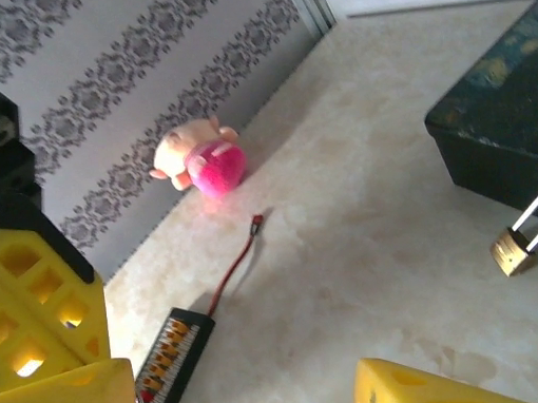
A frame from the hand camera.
how far ahead along the gripper direction is the padlock at (512, 250)
No need to be exact. Write numbers in words.
Answer: twenty-one centimetres
Lateral shift needed to align the end effector with the padlock at (512, 250)? No need to be exact. Write numbers in words.
Answer: right by twenty-one centimetres
